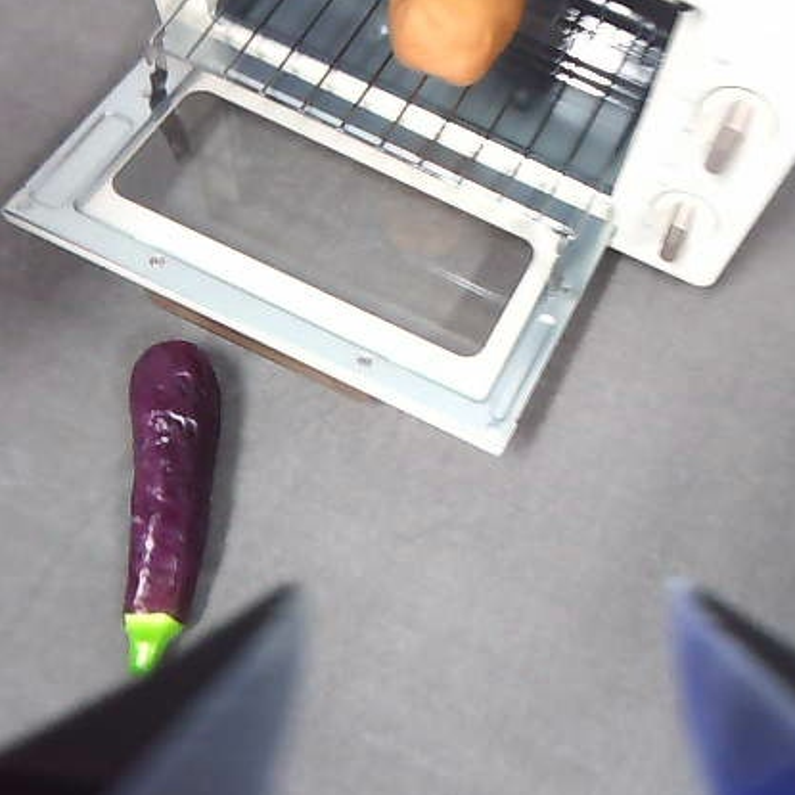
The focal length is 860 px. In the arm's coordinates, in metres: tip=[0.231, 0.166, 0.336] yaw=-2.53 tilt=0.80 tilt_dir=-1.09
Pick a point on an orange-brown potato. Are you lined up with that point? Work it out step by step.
Orange-brown potato: pixel (453, 25)
Going straight down, the gripper lands at: (405, 754)
Gap right in the picture ≈ -0.003 m
Gap up in the picture ≈ 0.323 m
Picture right, in the arm's axes = (cos(yaw), sin(yaw)) = (cos(-2.53), sin(-2.53)) = (-0.819, -0.574)
Picture up, in the arm's axes = (-sin(yaw), cos(yaw)) = (0.574, -0.819)
Move = gap right × picture right + gap up × picture up = -0.003 × (-0.819, -0.574) + 0.323 × (0.574, -0.819) = (0.188, -0.263) m
New position = tip + move = (0.231, 0.166) + (0.188, -0.263) = (0.419, -0.097) m
Length of the move = √(0.188² + (-0.263)²) = 0.323 m
Lined up (within 0.02 m)? 0.323 ≥ 0.02, so no
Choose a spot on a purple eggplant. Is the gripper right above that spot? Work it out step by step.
Purple eggplant: pixel (175, 391)
Going straight down, the gripper lands at: (405, 754)
Gap right in the picture ≈ -0.129 m
Gap up in the picture ≈ 0.168 m
Picture right, in the arm's axes = (cos(yaw), sin(yaw)) = (cos(-2.53), sin(-2.53)) = (-0.819, -0.574)
Picture up, in the arm's axes = (-sin(yaw), cos(yaw)) = (0.574, -0.819)
Move = gap right × picture right + gap up × picture up = -0.129 × (-0.819, -0.574) + 0.168 × (0.574, -0.819) = (0.202, -0.064) m
New position = tip + move = (0.231, 0.166) + (0.202, -0.064) = (0.433, 0.102) m
Length of the move = √(0.202² + (-0.064)²) = 0.212 m
Lined up (within 0.02 m)? 0.212 ≥ 0.02, so no
